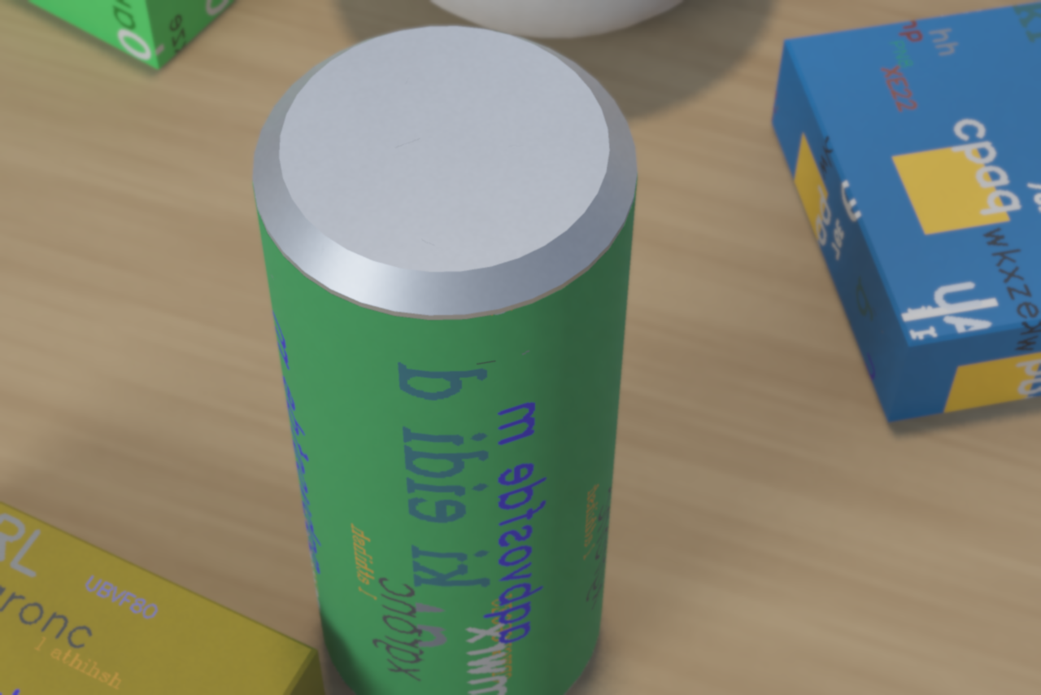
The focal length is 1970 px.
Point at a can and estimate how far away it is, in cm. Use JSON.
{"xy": [451, 351], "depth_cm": 26.3}
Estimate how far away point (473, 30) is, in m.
0.28
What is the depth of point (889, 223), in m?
0.40
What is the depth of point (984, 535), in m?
0.39
